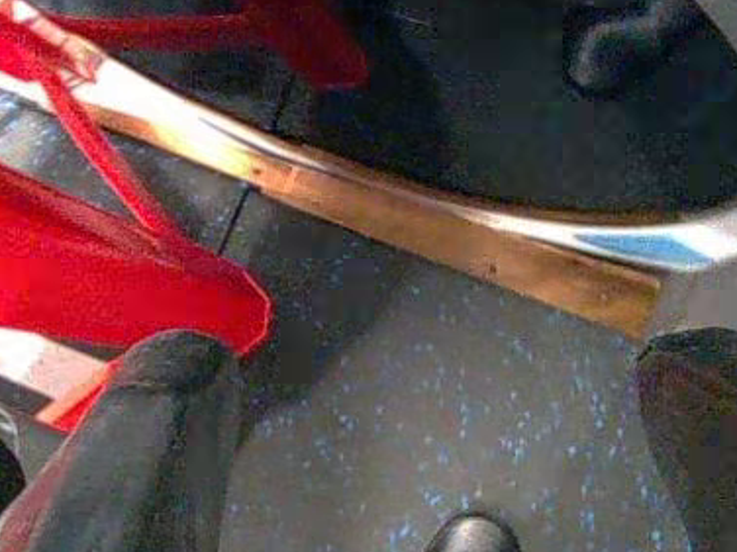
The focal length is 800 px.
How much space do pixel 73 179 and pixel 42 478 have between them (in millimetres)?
733

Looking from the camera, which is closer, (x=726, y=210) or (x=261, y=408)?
(x=726, y=210)

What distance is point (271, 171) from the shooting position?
705 mm

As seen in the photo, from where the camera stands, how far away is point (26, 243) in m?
0.41

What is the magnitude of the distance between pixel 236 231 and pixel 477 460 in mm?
281

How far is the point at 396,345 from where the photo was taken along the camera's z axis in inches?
25.61

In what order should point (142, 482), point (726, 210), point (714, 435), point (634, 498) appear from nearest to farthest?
point (142, 482) → point (714, 435) → point (726, 210) → point (634, 498)

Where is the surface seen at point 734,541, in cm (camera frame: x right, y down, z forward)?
(3.7, 2.7, 8.3)

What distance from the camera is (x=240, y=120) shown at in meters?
0.67

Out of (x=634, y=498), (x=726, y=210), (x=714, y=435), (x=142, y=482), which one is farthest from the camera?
(x=634, y=498)

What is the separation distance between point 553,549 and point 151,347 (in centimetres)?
57.6

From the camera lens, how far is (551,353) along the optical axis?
2.047 ft

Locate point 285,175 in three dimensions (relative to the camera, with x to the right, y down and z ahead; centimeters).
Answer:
(-7.6, -9.0, 70.3)

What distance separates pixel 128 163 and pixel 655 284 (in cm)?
47.8

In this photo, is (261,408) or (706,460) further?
(261,408)

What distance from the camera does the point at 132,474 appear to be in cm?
6.3

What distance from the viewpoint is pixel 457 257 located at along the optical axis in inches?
26.76

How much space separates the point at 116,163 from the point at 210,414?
0.62 m

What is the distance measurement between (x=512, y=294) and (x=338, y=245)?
149 millimetres

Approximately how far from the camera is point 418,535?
0.62 m

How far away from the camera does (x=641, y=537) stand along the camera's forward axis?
0.59 meters

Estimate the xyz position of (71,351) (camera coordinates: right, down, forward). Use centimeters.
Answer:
(-27.7, 7.0, 71.4)

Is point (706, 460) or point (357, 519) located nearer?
point (706, 460)
